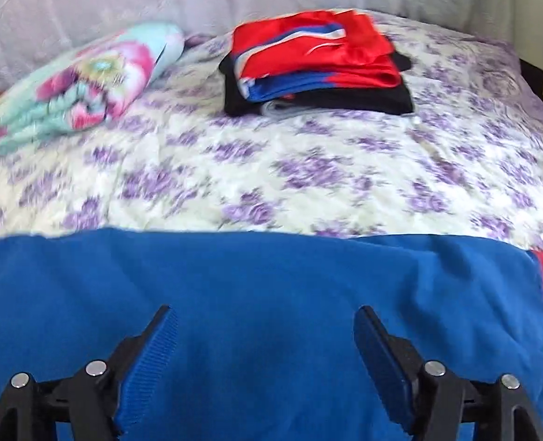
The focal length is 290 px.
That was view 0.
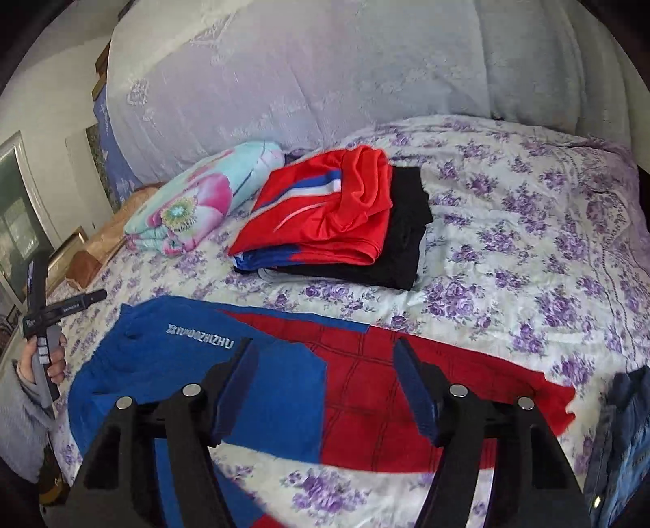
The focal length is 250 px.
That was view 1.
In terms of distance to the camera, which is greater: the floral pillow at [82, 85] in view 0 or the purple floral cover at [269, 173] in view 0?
the floral pillow

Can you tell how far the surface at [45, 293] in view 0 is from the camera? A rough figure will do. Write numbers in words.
one hundred twenty-four millimetres

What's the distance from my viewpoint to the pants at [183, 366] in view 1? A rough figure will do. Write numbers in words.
two hundred sixty-three millimetres

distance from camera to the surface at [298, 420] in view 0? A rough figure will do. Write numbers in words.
one hundred eight millimetres

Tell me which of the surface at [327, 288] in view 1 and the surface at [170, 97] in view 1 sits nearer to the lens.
the surface at [327, 288] in view 1

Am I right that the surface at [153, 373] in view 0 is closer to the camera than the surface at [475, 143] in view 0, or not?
yes

